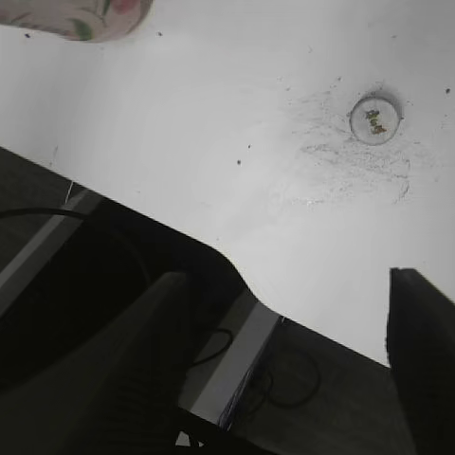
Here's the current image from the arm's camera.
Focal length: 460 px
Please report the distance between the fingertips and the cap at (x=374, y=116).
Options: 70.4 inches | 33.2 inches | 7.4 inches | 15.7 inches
7.4 inches
